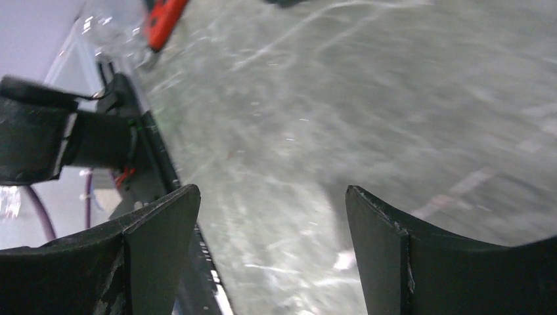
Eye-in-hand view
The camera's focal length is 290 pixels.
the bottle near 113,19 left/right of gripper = left
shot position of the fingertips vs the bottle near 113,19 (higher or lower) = lower
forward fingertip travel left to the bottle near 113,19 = 206 millimeters
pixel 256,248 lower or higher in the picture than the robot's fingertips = lower
